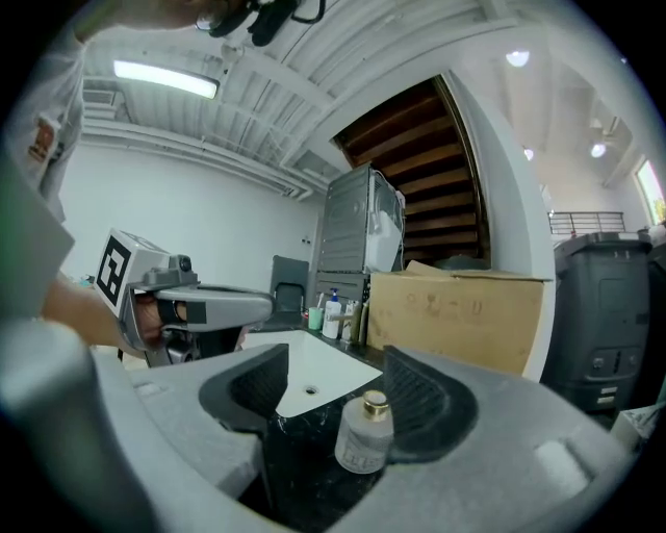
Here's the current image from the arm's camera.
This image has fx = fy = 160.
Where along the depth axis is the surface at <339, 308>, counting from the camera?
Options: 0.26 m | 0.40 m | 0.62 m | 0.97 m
0.62 m
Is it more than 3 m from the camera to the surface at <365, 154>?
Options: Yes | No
No
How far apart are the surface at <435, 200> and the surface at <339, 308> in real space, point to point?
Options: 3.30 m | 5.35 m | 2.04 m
2.04 m
